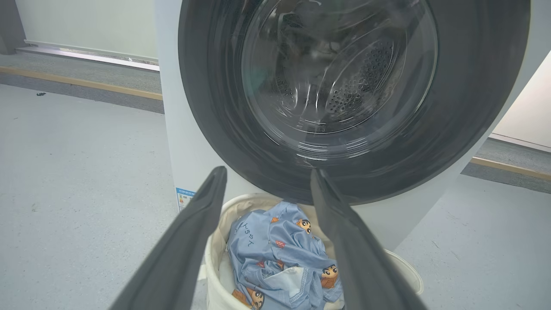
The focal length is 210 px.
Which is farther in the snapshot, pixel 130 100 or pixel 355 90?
pixel 130 100

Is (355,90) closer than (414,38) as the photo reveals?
No

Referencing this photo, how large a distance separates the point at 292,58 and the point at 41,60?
1.774m

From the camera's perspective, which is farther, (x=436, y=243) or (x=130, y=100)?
(x=130, y=100)

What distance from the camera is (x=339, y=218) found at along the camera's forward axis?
74mm

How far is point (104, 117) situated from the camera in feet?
3.622

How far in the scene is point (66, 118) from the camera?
3.432ft

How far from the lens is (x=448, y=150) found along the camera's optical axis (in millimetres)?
332

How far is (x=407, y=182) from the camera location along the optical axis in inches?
14.70

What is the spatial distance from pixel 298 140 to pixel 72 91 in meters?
1.515

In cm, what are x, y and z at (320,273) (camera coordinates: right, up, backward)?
(8.5, -21.9, -37.8)

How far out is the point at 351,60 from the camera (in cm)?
34.7

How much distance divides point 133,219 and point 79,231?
132 mm

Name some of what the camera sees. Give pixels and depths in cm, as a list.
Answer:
- large round washing machine door (206,108): 37.7 cm

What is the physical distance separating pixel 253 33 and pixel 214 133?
0.184 m

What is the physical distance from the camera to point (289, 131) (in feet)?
1.405

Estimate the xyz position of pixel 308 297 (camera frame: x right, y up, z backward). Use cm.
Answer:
(5.9, -24.6, -35.1)

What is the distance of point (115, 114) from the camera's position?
3.782 ft
